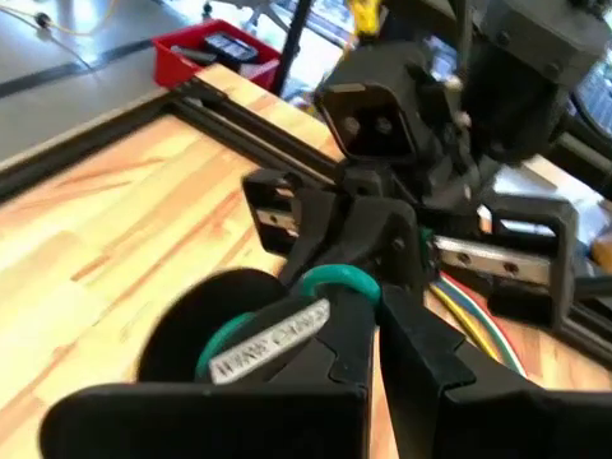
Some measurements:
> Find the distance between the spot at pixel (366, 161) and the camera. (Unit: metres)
0.21
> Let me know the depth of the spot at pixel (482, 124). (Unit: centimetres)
22
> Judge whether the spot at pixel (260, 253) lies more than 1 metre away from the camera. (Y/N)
N
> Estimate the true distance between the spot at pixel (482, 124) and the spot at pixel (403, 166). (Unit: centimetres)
6
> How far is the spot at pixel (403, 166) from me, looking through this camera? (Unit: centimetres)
20
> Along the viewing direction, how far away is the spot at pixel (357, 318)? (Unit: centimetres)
8
